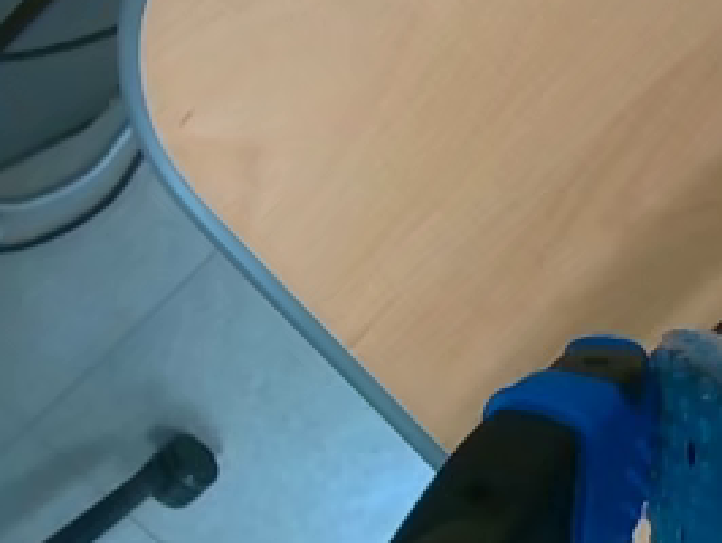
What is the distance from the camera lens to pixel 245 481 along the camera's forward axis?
1150 mm

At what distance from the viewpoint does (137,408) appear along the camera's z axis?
3.760 ft

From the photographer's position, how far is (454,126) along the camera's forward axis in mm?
287

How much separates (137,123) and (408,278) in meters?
0.083

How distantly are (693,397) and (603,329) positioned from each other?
0.184 meters

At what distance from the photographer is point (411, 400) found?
313 mm

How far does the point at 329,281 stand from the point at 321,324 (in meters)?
0.013

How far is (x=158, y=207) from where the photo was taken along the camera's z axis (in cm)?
107.7

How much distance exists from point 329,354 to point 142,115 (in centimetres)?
8.2

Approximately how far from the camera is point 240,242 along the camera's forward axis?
0.307m

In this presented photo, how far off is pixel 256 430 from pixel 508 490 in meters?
1.052

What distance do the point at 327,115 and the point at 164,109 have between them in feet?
0.142

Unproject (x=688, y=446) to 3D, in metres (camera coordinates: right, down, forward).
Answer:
(0.037, 0.020, 0.115)

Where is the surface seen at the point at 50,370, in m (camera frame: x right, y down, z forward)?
(-0.310, 0.103, 1.149)

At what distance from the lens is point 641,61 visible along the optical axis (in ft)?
0.896

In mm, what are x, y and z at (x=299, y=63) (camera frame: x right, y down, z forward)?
(-15, -54, 290)

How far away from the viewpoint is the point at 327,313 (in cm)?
30.9

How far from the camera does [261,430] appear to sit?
1.127m
